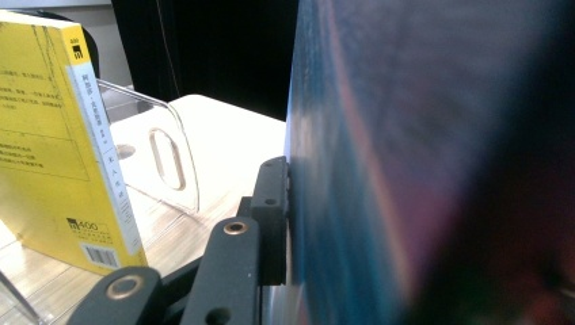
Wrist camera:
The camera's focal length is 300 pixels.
<question>How much farther into the scene does the spot at pixel 182,25 lie than the yellow paperback located at 46,142 (millimeters)? A rough figure will do. Spell it out.</question>
<answer>One thousand two hundred fifteen millimetres.</answer>
<question>please estimate depth for the spot at pixel 182,71
Give it in millimeters. A rough figure will do. Spell it out.</question>
<answer>One thousand five hundred twenty-two millimetres.</answer>
<question>What's the depth to the spot at pixel 77,226 (millimeters)? A rough figure will do. Spell it out.</question>
<answer>Two hundred forty-five millimetres.</answer>
